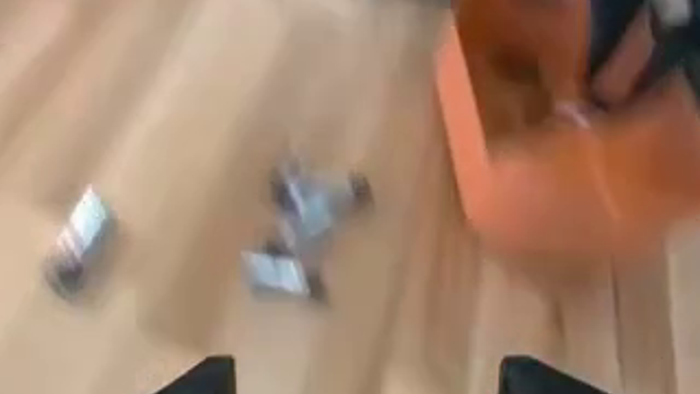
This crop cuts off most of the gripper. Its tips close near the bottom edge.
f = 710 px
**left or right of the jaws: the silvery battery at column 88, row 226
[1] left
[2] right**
1

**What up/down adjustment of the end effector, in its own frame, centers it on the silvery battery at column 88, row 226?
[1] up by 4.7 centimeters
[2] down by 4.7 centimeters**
2

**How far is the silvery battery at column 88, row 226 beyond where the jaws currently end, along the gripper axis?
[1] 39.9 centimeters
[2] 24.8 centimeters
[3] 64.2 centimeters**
2

